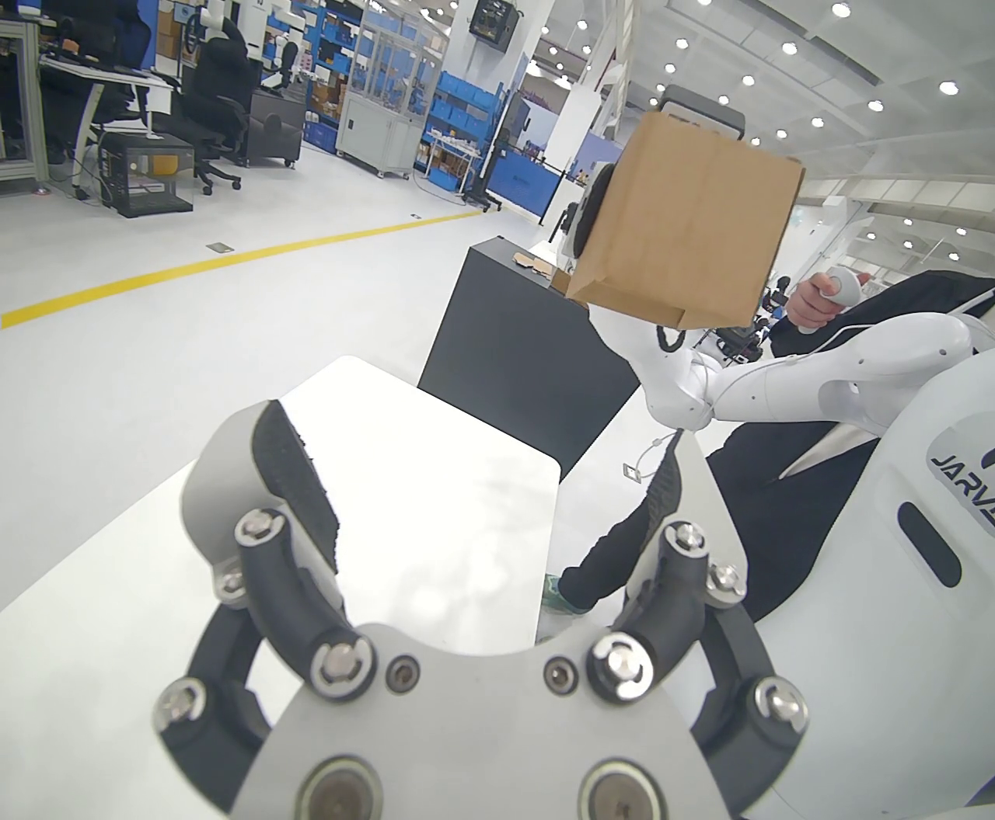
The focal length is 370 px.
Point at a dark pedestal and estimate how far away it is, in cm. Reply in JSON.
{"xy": [519, 357], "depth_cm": 132.0}
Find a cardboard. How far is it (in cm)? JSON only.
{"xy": [696, 209], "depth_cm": 16.4}
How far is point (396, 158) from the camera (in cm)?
505.1
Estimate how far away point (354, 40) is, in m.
4.98
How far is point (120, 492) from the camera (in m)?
1.05
